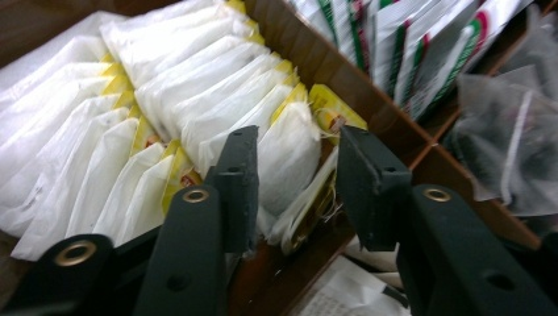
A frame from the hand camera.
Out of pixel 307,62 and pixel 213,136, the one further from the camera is pixel 307,62.
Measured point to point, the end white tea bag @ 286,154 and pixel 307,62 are 4.3cm apart.
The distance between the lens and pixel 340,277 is 10.2cm.
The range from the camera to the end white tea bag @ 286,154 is 11.7cm.
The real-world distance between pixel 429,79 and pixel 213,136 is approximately 8.9cm.
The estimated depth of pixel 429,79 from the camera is 11.4cm.
